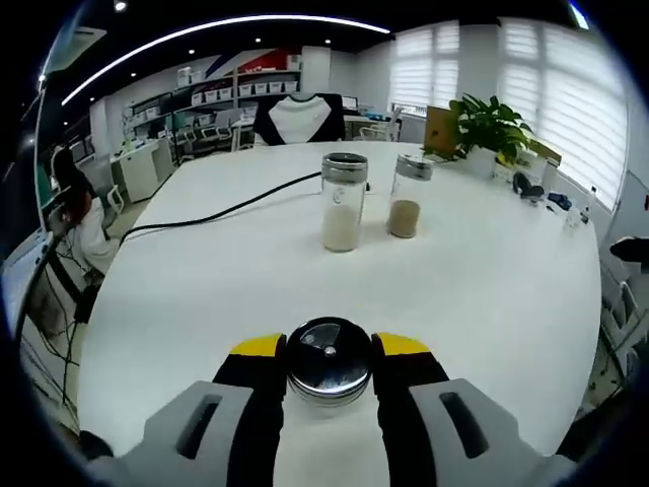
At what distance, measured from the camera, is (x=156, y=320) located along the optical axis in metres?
0.172

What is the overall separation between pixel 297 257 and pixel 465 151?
0.896 metres

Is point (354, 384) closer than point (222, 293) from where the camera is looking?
Yes

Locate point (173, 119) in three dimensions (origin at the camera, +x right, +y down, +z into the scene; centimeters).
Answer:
(-236.2, -182.8, 214.2)

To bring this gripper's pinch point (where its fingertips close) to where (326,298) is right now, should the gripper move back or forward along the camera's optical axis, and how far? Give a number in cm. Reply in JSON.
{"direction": "forward", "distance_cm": 10.0}

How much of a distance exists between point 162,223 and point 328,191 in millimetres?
352

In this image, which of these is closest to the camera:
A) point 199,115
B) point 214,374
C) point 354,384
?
point 354,384

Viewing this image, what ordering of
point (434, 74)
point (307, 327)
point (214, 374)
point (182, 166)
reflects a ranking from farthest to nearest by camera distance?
point (434, 74) → point (182, 166) → point (214, 374) → point (307, 327)

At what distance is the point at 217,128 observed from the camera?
311.0cm

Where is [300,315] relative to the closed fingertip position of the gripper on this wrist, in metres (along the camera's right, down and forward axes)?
(-0.028, 0.024, 0.081)

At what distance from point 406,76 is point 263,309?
404.9 cm

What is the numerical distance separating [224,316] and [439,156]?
41.30 inches

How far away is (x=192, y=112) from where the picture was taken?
3227mm

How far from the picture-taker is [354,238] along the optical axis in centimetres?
28.6

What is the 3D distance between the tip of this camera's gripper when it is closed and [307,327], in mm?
29

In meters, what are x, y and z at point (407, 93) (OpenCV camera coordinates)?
(1.297, -2.524, 2.852)

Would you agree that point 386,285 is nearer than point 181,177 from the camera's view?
Yes

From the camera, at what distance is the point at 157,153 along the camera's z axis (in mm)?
2318

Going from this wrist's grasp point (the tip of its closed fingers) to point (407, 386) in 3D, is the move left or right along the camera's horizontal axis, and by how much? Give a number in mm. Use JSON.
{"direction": "right", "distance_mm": 29}

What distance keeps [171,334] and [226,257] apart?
13.3 cm

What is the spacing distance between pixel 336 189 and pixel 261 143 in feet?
3.014

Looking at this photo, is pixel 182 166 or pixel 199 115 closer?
pixel 182 166

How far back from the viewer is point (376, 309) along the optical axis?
213 mm

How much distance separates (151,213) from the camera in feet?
1.203

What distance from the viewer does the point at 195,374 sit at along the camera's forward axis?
0.136m

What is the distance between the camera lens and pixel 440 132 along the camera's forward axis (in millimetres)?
815

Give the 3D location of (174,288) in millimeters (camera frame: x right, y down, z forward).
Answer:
(-200, 60, 214)
